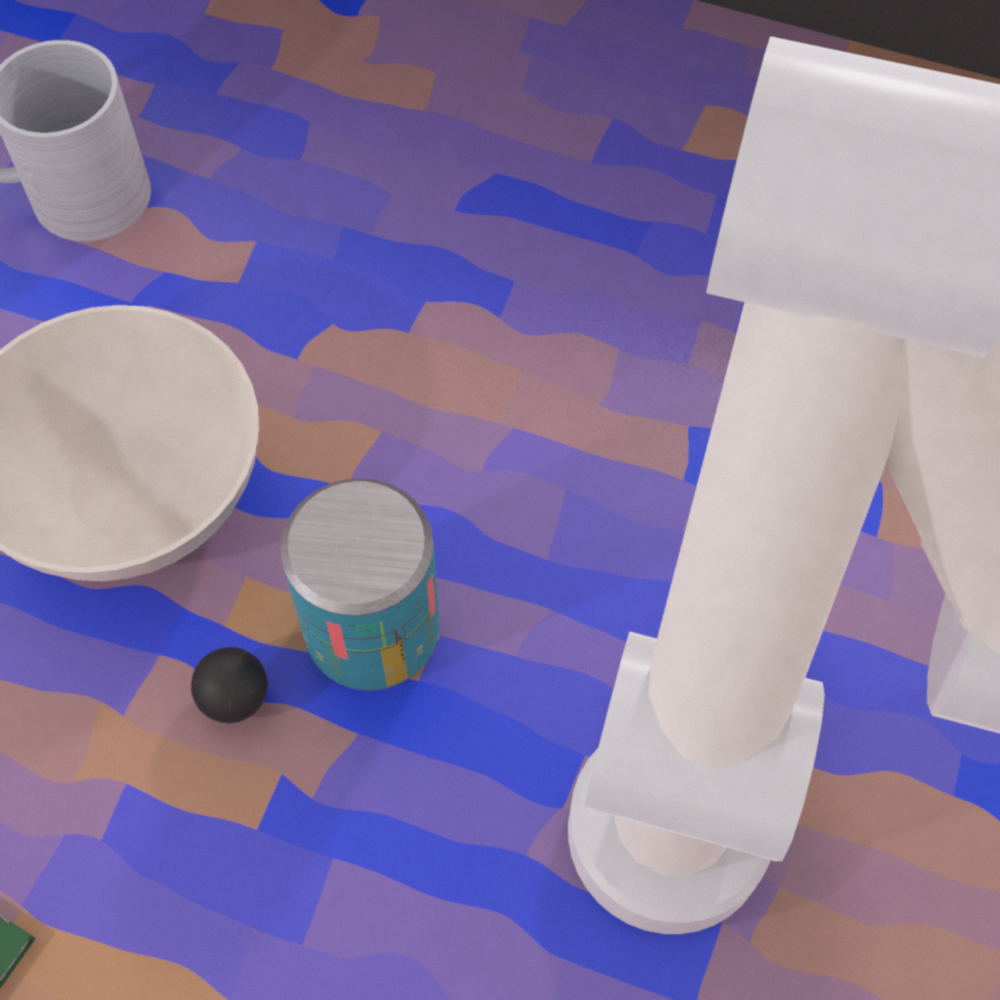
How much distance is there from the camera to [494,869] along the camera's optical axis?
73.9 centimetres

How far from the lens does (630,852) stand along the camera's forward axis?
706 millimetres

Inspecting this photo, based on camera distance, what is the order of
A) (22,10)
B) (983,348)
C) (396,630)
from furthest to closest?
(22,10) > (396,630) > (983,348)

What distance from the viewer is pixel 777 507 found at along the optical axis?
1.592ft

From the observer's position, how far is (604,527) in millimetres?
830

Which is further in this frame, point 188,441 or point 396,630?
point 188,441

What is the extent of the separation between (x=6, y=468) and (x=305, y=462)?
167 mm

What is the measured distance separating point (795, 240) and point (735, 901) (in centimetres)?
39.7

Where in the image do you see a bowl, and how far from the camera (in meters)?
(120,441), 0.850 meters

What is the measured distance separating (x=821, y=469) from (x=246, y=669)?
0.378m

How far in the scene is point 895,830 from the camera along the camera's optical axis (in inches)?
29.50

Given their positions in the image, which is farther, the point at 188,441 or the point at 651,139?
the point at 651,139

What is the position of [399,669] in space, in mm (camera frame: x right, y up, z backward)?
(-53, -89, -763)

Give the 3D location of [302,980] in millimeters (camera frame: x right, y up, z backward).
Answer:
(-97, -236, -713)

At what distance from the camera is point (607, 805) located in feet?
1.980

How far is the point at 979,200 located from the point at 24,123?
681 mm

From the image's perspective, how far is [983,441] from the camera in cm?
46.9

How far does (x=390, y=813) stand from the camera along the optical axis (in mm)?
752

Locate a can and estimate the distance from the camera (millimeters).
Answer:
(363,582), 692 millimeters
